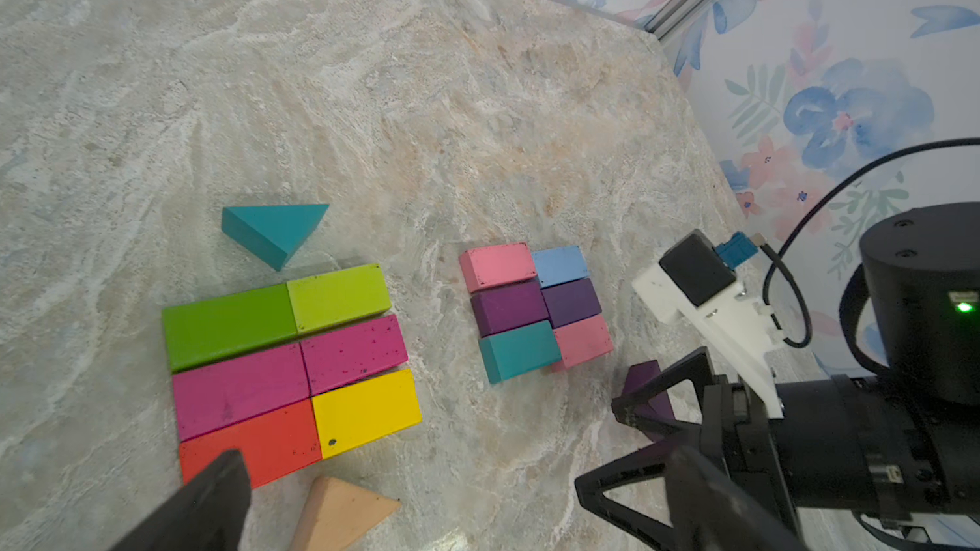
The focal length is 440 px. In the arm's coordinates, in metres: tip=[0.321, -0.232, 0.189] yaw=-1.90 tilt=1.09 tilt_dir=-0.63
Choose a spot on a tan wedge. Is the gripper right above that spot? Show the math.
Tan wedge: pixel (335, 523)
Spot straight below the gripper: (293, 484)
Offset right in the picture ≈ 0.016 m
Offset up in the picture ≈ -0.016 m
Picture right, in the arm's axes = (cos(yaw), sin(yaw)) = (cos(-1.90), sin(-1.90)) = (-0.323, -0.946)
Picture up, in the arm's axes = (-sin(yaw), cos(yaw)) = (0.946, -0.323)
Move = offset right * picture right + offset up * picture up = 0.016 * (-0.323, -0.946) + (-0.016) * (0.946, -0.323) = (-0.020, -0.010) m
New position = tip + move = (0.321, -0.232) + (-0.020, -0.010) = (0.301, -0.242) m
Distance to move = sqrt((-0.020)^2 + (-0.010)^2) = 0.022 m
Lined up (within 0.02 m)? 0.022 >= 0.02, so no
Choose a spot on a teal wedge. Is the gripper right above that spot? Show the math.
Teal wedge: pixel (278, 230)
Spot straight below the gripper: (293, 484)
Offset right in the picture ≈ -0.037 m
Offset up in the picture ≈ 0.115 m
Picture right, in the arm's axes = (cos(yaw), sin(yaw)) = (cos(-1.90), sin(-1.90)) = (-0.323, -0.946)
Picture up, in the arm's axes = (-sin(yaw), cos(yaw)) = (0.946, -0.323)
Move = offset right * picture right + offset up * picture up = -0.037 * (-0.323, -0.946) + 0.115 * (0.946, -0.323) = (0.121, -0.002) m
New position = tip + move = (0.321, -0.232) + (0.121, -0.002) = (0.442, -0.234) m
Distance to move = sqrt(0.121^2 + (-0.002)^2) = 0.121 m
Lined up (within 0.02 m)? 0.121 >= 0.02, so no
